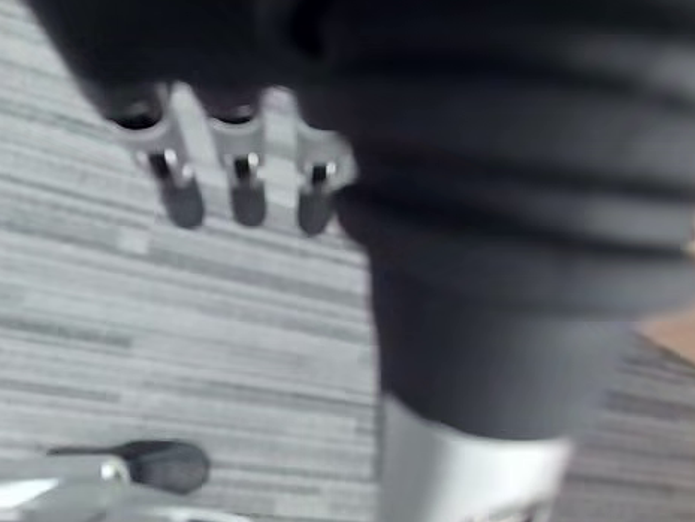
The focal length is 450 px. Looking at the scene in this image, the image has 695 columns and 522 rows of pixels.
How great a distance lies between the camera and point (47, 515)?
9.9cm

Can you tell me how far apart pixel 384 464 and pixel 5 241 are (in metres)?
0.656

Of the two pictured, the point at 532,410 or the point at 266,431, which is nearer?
the point at 532,410

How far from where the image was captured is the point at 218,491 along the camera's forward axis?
1.868ft

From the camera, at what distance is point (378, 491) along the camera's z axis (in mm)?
83

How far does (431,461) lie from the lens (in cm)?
7.2

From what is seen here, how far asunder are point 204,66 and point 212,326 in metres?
0.586

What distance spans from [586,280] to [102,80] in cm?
9.4

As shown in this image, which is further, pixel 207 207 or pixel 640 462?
pixel 640 462

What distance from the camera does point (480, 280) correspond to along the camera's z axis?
0.057 metres

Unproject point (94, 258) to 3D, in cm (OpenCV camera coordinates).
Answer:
(-34.1, -0.6, 59.0)

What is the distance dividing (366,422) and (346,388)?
0.202 feet

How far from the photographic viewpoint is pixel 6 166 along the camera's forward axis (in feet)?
1.909

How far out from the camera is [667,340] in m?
0.916

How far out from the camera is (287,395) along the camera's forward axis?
63.7 centimetres

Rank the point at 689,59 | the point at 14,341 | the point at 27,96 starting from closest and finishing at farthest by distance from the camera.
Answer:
the point at 689,59
the point at 14,341
the point at 27,96

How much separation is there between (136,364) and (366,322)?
0.344 metres

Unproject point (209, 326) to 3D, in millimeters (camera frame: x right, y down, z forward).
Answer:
(-195, 91, 622)

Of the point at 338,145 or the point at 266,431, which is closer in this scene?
the point at 338,145

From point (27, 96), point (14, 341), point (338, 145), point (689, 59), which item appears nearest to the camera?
point (689, 59)

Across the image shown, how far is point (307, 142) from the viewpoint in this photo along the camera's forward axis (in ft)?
0.445

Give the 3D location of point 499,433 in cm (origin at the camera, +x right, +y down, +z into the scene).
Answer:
(2.2, 2.5, 6.7)

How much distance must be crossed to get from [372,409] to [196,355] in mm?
277
